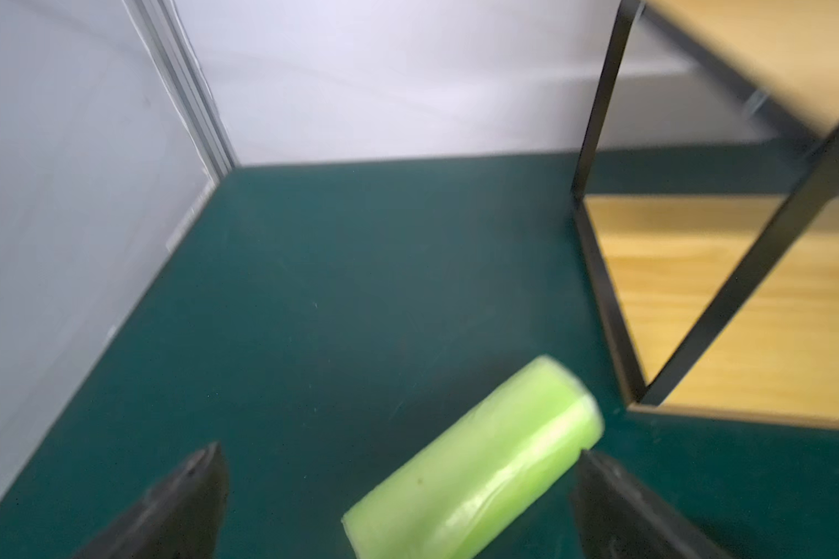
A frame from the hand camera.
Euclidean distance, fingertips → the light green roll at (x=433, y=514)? 3.7 inches
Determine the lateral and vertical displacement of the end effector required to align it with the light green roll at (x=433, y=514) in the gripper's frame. right 0.6 inches, then down 3.3 inches
